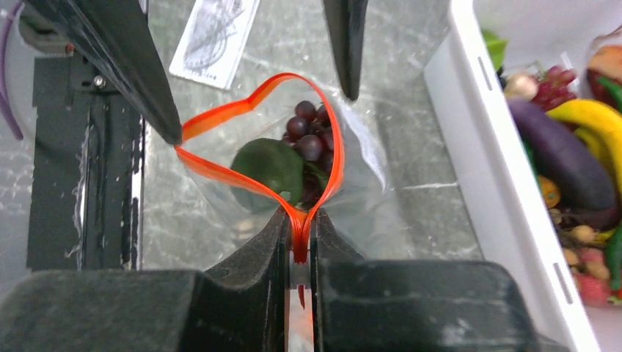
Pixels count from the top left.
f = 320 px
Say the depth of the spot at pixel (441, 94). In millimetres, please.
421 mm
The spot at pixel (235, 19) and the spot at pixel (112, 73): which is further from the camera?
the spot at pixel (235, 19)
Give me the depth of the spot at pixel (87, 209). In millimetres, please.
368 mm
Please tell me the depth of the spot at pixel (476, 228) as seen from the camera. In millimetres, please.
422 mm
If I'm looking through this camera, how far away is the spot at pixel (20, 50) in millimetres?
389 mm
